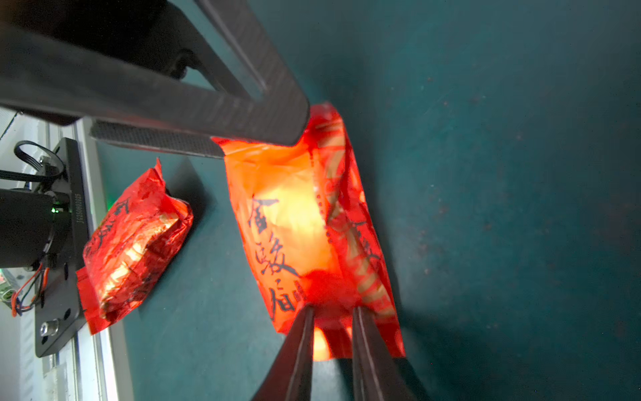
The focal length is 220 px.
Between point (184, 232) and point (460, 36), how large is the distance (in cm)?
19.0

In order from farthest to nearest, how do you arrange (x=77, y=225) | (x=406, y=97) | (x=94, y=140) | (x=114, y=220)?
(x=94, y=140) > (x=77, y=225) > (x=114, y=220) > (x=406, y=97)

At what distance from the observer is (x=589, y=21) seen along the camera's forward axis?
9.0cm

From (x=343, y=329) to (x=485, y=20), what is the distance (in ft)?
0.48

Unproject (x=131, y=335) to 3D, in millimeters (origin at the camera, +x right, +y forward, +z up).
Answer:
(-140, 161, -94)

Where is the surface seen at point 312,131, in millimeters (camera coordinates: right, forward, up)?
(-5, 88, 23)

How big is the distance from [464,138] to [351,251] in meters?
0.07

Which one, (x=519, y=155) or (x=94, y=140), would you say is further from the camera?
(x=94, y=140)

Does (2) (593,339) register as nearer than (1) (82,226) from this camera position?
Yes

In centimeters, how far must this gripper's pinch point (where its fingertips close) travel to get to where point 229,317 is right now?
6.9

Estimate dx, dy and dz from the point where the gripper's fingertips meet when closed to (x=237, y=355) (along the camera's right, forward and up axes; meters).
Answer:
(-0.050, 0.028, -0.031)

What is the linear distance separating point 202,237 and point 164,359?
75 millimetres

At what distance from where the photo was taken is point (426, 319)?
9.1 cm

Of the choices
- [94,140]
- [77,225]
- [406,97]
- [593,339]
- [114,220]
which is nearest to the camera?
[593,339]

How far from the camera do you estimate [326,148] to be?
0.09 metres

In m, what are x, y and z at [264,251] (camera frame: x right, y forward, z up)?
(-0.025, 0.092, -0.022)

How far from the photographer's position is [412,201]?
103mm

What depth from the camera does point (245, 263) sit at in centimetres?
13.3

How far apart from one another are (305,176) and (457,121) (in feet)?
0.24

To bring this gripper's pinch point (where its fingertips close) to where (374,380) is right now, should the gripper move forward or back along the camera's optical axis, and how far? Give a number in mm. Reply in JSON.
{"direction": "back", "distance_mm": 39}

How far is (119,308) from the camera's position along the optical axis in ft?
0.48

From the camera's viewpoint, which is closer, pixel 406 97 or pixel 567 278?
pixel 567 278

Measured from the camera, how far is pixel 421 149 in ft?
0.35

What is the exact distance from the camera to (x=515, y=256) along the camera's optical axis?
0.278 feet

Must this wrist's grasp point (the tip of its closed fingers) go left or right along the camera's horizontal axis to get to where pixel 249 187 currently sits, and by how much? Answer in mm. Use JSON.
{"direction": "left", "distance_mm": 33}

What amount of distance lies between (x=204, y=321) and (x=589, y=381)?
172 mm

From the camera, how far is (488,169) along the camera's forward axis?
3.69 inches
